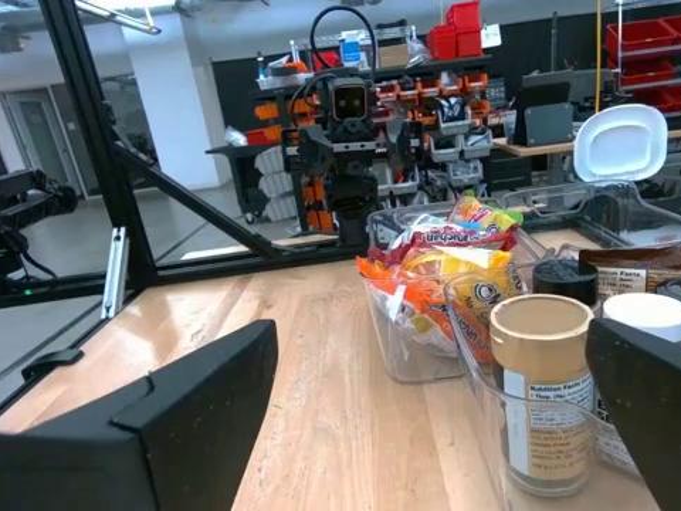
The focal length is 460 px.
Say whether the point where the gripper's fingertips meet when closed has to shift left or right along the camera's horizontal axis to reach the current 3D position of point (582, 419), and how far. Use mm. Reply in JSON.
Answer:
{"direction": "right", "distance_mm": 113}

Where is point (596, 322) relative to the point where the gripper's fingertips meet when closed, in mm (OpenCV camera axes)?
(36, -4, -10)

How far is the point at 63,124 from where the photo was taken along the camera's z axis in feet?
17.491

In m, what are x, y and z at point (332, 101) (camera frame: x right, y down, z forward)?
(-0.009, -0.198, 0.594)

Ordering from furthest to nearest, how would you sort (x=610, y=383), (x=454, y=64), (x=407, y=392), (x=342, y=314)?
(x=454, y=64) → (x=342, y=314) → (x=407, y=392) → (x=610, y=383)

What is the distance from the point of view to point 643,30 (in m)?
4.312

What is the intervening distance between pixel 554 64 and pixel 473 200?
5079mm

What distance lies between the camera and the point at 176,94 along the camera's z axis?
5.140 m

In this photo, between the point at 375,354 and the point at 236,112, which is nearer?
the point at 375,354

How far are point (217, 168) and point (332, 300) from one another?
16.175 ft

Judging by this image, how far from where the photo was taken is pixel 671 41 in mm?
4206

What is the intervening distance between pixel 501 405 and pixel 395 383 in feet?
0.557

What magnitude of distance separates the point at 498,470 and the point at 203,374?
266mm

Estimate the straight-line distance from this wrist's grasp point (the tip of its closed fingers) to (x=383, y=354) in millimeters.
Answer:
345

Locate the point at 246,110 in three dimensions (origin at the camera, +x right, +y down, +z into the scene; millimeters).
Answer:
(-962, -1507, 4875)

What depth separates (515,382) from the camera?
9.68 inches

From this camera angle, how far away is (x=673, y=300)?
0.251 m

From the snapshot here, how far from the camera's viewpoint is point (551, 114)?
2.169 metres

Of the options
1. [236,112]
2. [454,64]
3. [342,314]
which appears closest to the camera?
[342,314]

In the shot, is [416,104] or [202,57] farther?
[202,57]

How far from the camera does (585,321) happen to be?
0.799ft

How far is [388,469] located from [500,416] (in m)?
0.103

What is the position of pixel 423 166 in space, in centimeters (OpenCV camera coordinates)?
(44.4, -47.0, 240.0)

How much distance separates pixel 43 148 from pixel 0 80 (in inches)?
28.57

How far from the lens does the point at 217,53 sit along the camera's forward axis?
494.1 centimetres

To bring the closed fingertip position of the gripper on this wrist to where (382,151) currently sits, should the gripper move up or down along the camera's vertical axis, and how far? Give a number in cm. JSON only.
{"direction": "up", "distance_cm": 15.5}

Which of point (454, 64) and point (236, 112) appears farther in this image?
point (236, 112)
